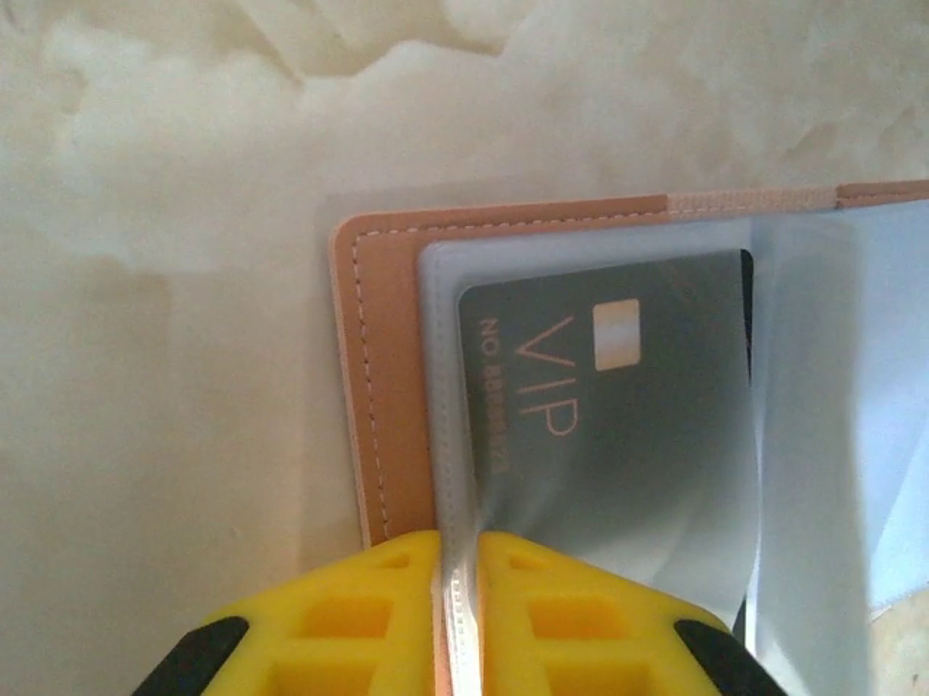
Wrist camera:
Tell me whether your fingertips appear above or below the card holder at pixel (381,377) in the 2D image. The fingertips appear below the card holder at pixel (381,377) in the 2D image.
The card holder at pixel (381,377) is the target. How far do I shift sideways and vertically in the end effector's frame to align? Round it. It's 1 centimeter to the left and 3 centimeters up.
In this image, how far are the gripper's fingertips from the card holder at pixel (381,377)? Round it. It measures 3 centimeters.
